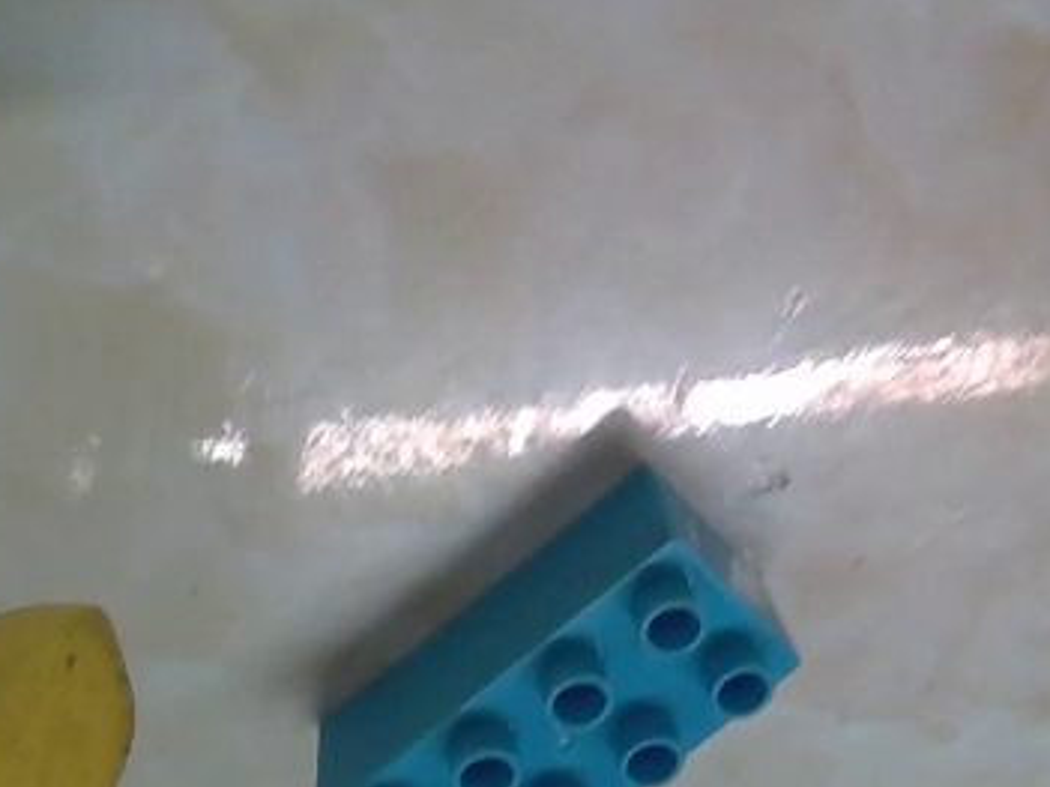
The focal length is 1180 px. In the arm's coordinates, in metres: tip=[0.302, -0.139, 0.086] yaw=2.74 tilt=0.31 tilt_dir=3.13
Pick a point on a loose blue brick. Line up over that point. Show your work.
Loose blue brick: pixel (560, 716)
Spot straight below the gripper: (559, 323)
Gap right in the image: about -0.005 m
Gap up in the image: about -0.047 m
Image right, in the arm's axes = (cos(yaw), sin(yaw)) = (cos(2.74), sin(2.74)) = (-0.920, 0.391)
Image up, in the arm's axes = (-sin(yaw), cos(yaw)) = (-0.391, -0.920)
Move = gap right * image right + gap up * image up = -0.005 * (-0.920, 0.391) + (-0.047) * (-0.391, -0.920) = (0.023, 0.041) m
Goal = tip + move = (0.302, -0.139) + (0.023, 0.041) = (0.325, -0.098) m
Distance to move = sqrt(0.023^2 + 0.041^2) = 0.047 m
Lined up before the move (within 0.02 m)? 0.047 >= 0.02, so no
